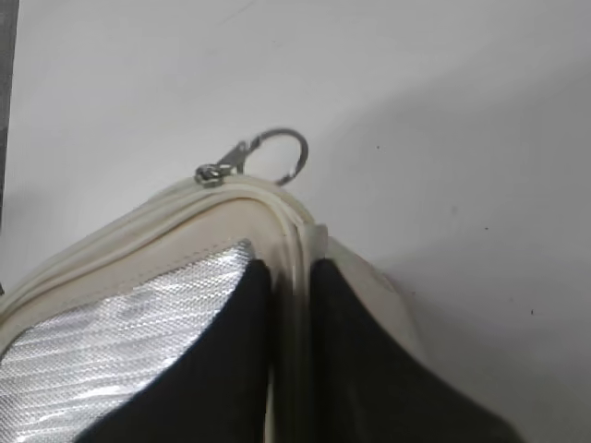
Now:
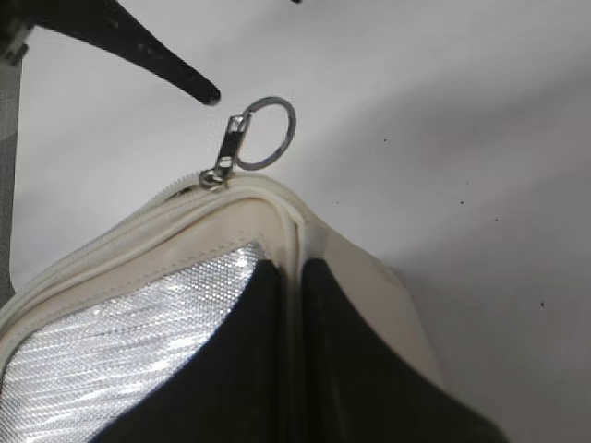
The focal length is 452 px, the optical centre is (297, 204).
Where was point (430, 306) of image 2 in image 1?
[417, 310]
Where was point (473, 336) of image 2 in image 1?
[458, 339]
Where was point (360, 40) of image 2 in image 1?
[354, 47]
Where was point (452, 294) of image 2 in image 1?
[438, 298]
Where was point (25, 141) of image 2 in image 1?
[18, 139]
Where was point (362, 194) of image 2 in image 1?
[353, 198]
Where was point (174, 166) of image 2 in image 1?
[168, 167]
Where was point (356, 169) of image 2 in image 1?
[348, 174]
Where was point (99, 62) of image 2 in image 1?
[93, 61]
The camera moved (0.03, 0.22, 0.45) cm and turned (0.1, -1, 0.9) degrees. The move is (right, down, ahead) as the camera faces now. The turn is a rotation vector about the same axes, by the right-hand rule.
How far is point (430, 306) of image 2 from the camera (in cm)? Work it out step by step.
In image 1: (417, 310)
Lens distortion: small
With the camera's turn undone = (417, 310) rotated by (-0.1, 1, -0.9) degrees = (427, 309)
Shift in x = 427 - 430 = -3 px, too small to triangulate
Depth by eye: about 20.2 cm
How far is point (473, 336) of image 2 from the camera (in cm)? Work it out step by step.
In image 1: (458, 339)
Lens distortion: small
With the camera's turn undone = (458, 339) rotated by (-0.1, 1, -0.9) degrees = (469, 338)
Shift in x = 469 - 473 = -4 px, too small to triangulate
Depth by eye: about 19.0 cm
